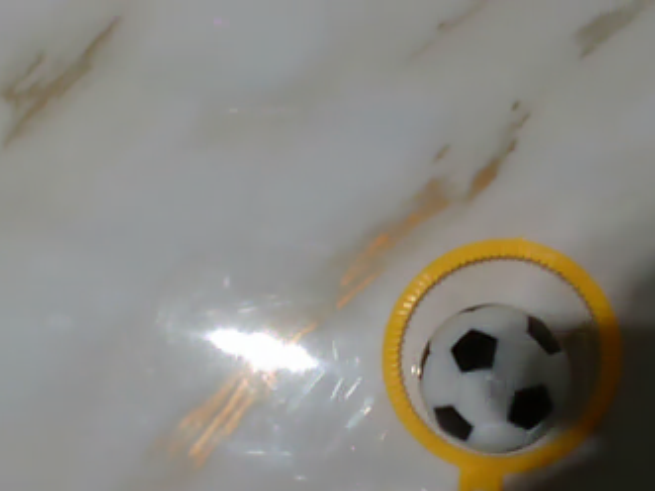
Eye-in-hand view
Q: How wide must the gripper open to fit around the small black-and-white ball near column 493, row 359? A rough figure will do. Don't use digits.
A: Three centimetres.
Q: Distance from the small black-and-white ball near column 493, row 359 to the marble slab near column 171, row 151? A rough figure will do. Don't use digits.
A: Ten centimetres.
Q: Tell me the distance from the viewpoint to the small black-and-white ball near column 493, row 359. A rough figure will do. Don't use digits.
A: Twenty centimetres.
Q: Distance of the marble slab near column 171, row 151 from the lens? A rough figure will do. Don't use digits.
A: Twenty-three centimetres.
